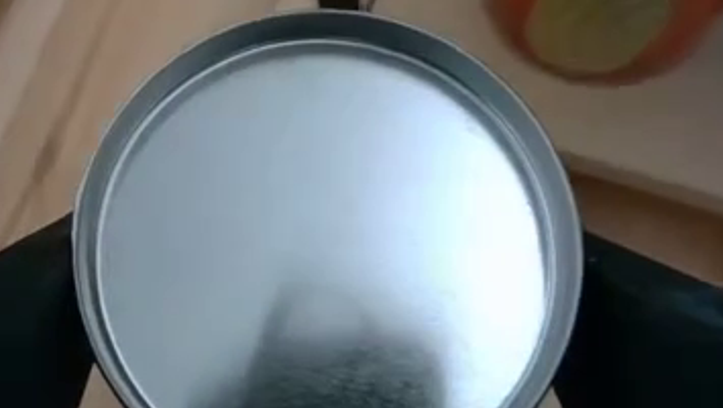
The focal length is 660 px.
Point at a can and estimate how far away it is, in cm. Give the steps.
Location: (320, 245)
Edges: (74, 251), (581, 251)
Size in the image = 581 - 74 = 507 px
Actual size: about 6.7 cm
Depth = focal length * actual size / size in the image = 660 * 6.7 / 507 = 8.7 cm
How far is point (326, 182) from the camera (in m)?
0.093
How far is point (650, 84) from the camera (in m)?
0.187
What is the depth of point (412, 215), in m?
0.091
